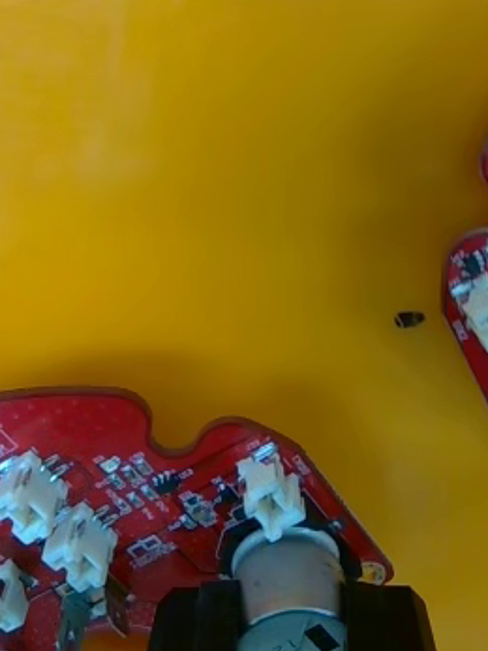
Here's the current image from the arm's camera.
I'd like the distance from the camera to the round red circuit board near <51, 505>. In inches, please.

It's about 4.3 inches away.

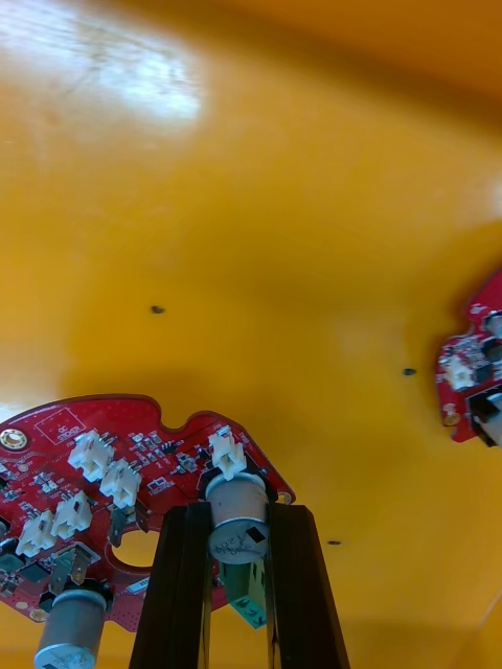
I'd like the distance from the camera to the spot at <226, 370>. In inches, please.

It's about 5.7 inches away.

